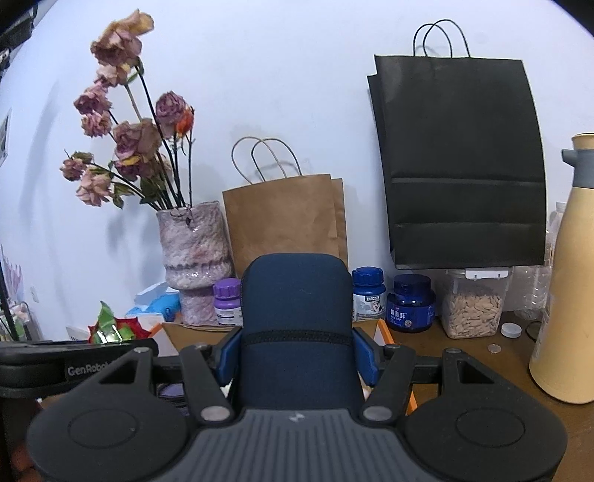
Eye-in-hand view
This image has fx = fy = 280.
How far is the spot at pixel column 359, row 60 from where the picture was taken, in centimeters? 39.3 cm
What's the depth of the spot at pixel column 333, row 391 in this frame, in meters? 0.105 m
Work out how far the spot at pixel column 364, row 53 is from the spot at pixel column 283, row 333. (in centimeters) 51.6 cm
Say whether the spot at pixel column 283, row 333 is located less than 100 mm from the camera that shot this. No
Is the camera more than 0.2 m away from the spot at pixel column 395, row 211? Yes
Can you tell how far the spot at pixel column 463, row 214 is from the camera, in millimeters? 330 mm
